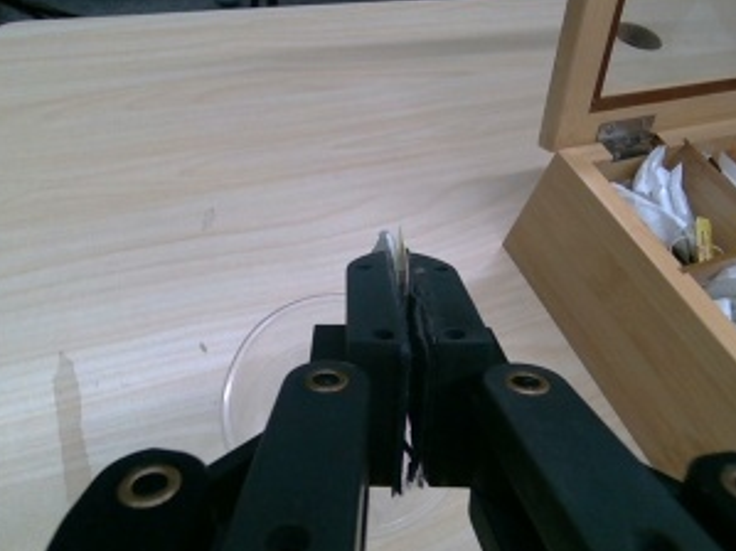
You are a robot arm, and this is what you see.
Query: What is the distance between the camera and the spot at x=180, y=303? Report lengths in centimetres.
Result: I'd estimate 26.5 centimetres.
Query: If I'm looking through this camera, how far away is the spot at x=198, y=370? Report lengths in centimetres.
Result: I'd estimate 24.6 centimetres.
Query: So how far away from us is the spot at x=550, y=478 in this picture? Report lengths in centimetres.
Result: Roughly 5.6 centimetres.
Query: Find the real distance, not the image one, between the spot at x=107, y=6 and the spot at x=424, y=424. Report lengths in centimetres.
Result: approx 181.4 centimetres
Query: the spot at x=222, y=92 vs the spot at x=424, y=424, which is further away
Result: The spot at x=222, y=92, it's more distant.
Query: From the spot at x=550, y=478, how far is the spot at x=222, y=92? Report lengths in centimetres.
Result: Somewhere around 36.7 centimetres.
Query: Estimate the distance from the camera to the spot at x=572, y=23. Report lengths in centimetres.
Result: 24.0 centimetres or so.
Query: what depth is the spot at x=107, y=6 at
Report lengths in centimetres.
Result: Roughly 151.5 centimetres from the viewpoint.
